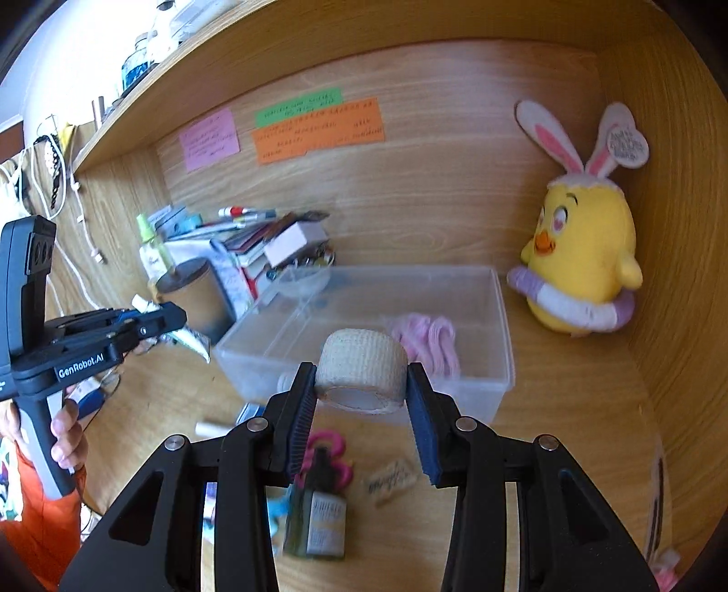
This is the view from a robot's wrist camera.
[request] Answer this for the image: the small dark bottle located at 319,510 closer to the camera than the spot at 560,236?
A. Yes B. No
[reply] A
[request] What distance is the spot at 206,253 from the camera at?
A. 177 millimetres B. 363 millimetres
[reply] B
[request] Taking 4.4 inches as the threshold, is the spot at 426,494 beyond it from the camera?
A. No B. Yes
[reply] B
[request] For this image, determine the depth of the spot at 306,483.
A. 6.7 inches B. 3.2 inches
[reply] A
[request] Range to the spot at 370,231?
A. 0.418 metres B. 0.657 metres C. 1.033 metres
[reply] A
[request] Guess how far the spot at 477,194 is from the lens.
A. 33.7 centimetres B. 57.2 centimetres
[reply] A
